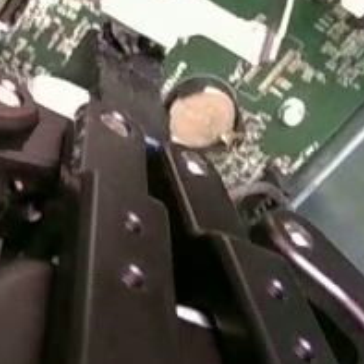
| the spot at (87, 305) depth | 7.7 cm |
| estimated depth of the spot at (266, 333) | 9.1 cm |
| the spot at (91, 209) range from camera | 9.5 cm |
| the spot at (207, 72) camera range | 21.4 cm |
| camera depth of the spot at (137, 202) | 10.3 cm |
